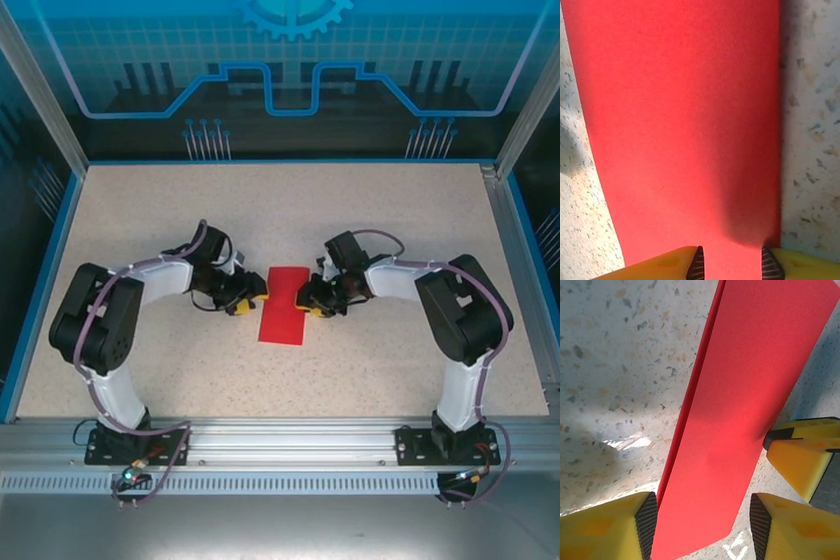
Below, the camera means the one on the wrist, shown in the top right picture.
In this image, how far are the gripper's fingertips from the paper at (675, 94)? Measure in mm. 53mm
